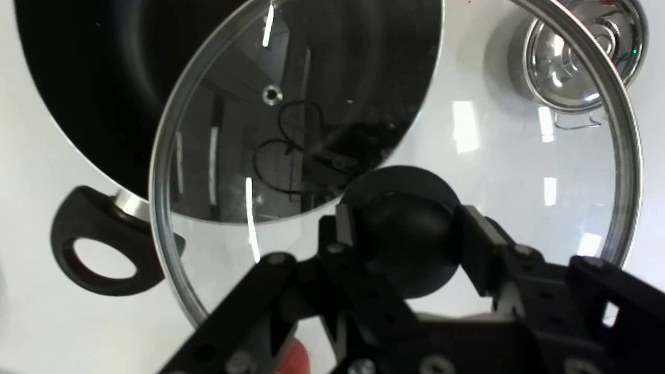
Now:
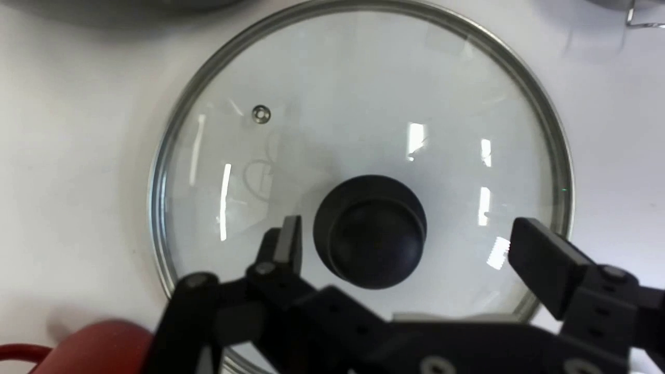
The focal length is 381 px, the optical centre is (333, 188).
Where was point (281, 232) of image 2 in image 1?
on the gripper
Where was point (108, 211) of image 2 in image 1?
hidden
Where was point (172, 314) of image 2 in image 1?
on the gripper
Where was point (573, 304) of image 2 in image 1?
on the gripper
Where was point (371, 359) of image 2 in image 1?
on the gripper
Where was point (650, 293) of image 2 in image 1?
on the gripper
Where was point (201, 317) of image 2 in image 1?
on the gripper
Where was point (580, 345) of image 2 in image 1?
on the gripper
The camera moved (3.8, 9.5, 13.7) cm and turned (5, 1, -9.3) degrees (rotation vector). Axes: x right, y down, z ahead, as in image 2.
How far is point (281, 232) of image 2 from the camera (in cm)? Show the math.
In image 1: it moves with the camera, so can't triangulate
Depth ≈ 14.3 cm
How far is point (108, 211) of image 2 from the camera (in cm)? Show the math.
In image 1: hidden, so can't triangulate
Depth ≈ 23.4 cm
